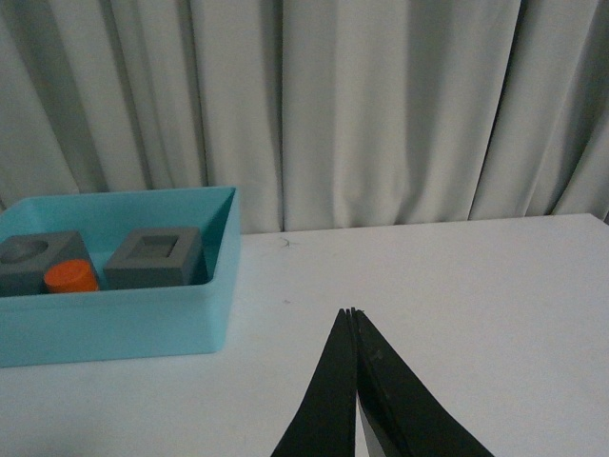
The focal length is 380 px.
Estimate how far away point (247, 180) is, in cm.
59.7
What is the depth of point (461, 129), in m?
0.561
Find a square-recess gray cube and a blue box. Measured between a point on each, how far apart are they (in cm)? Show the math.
Square-recess gray cube: pixel (155, 257), depth ≈ 45.5 cm
Blue box: pixel (178, 319), depth ≈ 38.8 cm
Gap across the image ≈ 7.7 cm
Depth gap = 45.5 − 38.8 = 6.7 cm
Total distance = √(gap across the image² + depth gap²) = √(7.7² + 6.7²) = 10.2 cm
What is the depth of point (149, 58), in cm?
47.0
